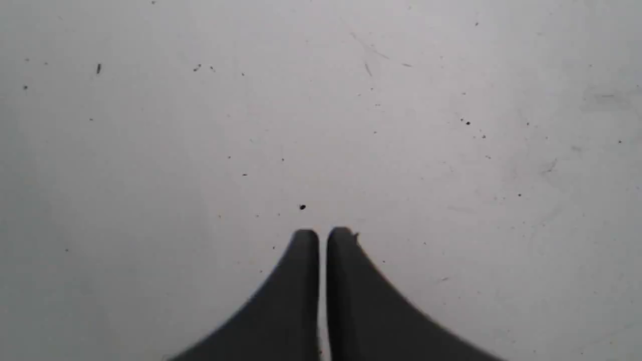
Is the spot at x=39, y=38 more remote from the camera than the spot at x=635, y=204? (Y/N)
N
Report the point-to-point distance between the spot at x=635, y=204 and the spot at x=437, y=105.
Around 124 mm.
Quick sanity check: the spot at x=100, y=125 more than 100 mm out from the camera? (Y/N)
Y
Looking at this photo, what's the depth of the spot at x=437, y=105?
The camera is 214 mm from the spot at x=437, y=105.
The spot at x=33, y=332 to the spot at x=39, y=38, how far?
It's about 126 mm.
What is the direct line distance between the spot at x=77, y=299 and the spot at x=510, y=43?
Straight line: 228 mm.
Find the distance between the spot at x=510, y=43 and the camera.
The depth is 215 mm.
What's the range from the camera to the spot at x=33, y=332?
I'd estimate 199 mm.
